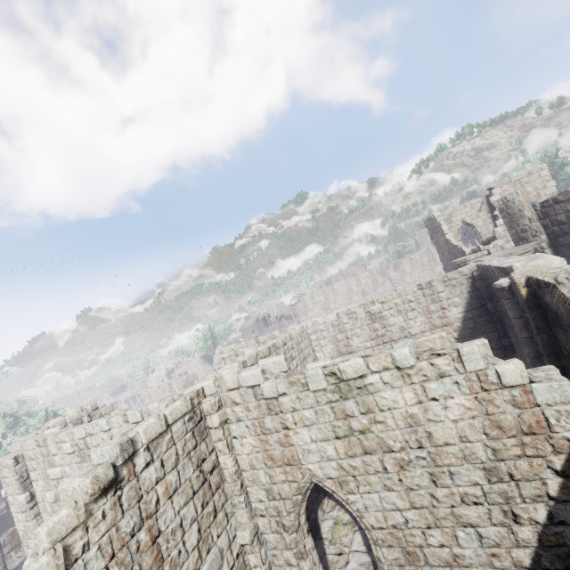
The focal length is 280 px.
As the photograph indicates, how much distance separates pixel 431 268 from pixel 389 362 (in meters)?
47.8

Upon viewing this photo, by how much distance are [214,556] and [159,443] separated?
2874mm

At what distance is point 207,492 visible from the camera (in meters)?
6.80

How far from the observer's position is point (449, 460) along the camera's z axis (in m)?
5.65

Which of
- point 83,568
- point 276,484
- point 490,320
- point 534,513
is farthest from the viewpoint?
point 490,320

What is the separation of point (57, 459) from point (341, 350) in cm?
1316

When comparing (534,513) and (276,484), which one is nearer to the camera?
(534,513)

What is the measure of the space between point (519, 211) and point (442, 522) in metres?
13.9

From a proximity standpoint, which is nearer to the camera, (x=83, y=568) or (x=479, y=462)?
(x=83, y=568)

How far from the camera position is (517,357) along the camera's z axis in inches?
504

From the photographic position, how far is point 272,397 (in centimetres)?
698

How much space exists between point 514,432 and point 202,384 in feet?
22.9

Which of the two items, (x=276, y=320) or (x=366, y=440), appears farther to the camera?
(x=276, y=320)

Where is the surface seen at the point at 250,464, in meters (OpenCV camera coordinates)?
(-0.89, 4.66, 7.40)

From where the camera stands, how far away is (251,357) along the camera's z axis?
1034cm

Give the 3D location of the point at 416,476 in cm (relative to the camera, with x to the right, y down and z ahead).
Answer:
(273, 399, 593)

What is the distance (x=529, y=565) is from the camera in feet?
17.5

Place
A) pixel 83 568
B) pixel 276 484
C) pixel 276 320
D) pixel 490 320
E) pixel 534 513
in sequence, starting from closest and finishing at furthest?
pixel 83 568 < pixel 534 513 < pixel 276 484 < pixel 490 320 < pixel 276 320

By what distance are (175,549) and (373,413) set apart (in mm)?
4865

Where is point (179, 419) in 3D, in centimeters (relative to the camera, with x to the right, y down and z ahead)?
(-252, 323, 682)

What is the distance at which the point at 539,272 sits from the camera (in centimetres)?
814

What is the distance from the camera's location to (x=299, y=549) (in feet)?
23.1

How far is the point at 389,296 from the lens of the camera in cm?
1490
